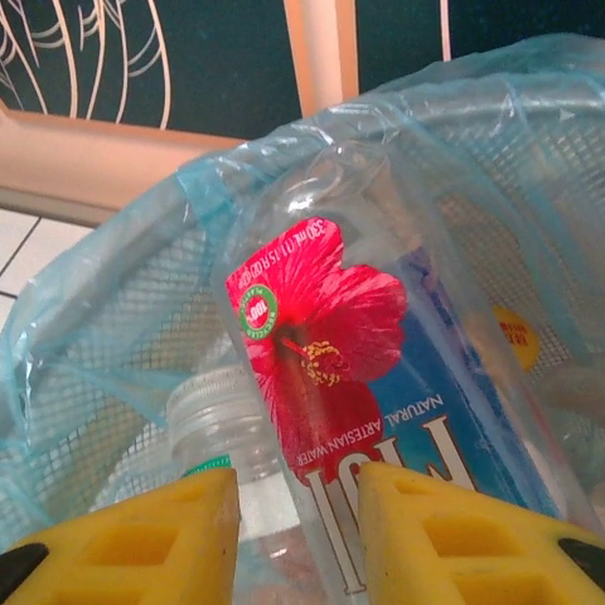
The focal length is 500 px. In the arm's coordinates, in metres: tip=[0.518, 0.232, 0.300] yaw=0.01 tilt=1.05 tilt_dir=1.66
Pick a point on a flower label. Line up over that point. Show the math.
Flower label: at (369, 372)
Spot straight below the gripper: (302, 498)
Offset right in the picture: about 0.015 m
Offset up in the picture: about 0.021 m
Picture right, in the arm's axes = (cos(yaw), sin(yaw)) = (cos(0.01), sin(0.01)) = (1.000, 0.010)
Picture up, in the arm's axes = (-sin(yaw), cos(yaw)) = (-0.010, 1.000)
Move = offset right * picture right + offset up * picture up = 0.015 * (1.000, 0.010) + 0.021 * (-0.010, 1.000) = (0.015, 0.021) m
New position = tip + move = (0.518, 0.232) + (0.015, 0.021) = (0.533, 0.253) m
Distance to move = sqrt(0.015^2 + 0.021^2) = 0.026 m
Already lined up (within 0.02 m)? 0.026 >= 0.02, so no
